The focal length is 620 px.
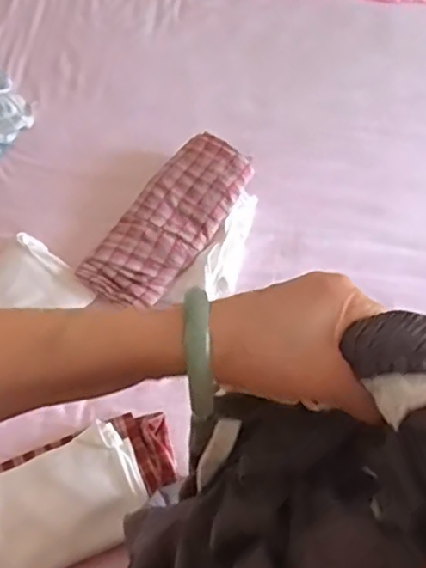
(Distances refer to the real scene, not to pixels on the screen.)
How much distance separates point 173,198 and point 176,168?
0.202 ft

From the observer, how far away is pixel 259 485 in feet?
1.068

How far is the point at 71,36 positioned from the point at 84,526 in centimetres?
106.2

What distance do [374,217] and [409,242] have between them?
0.080 m

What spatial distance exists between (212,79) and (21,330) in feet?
3.687

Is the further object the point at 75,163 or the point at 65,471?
the point at 75,163

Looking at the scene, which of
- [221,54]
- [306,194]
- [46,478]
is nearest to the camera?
[46,478]

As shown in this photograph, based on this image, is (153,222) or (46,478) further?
(153,222)

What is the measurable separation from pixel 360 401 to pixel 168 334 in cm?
9.7

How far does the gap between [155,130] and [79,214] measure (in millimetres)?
240

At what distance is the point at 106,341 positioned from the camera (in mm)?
296

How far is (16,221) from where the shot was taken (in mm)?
1118

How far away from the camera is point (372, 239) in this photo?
1.133 metres

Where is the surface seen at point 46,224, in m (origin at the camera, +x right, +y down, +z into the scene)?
(-0.301, -0.107, 1.132)

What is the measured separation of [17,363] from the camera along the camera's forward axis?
28.9 cm

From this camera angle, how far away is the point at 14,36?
1407mm

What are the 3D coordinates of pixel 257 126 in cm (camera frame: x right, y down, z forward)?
(9.0, -31.6, 126.1)

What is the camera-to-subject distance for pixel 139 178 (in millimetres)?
1178

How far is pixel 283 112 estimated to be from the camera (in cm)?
128.0

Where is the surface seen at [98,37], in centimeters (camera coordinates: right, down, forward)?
(-25.3, -54.4, 139.0)

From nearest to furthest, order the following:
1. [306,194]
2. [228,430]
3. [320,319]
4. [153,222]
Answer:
1. [320,319]
2. [228,430]
3. [153,222]
4. [306,194]

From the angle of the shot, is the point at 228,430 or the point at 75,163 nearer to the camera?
the point at 228,430

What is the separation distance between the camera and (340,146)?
1.228m
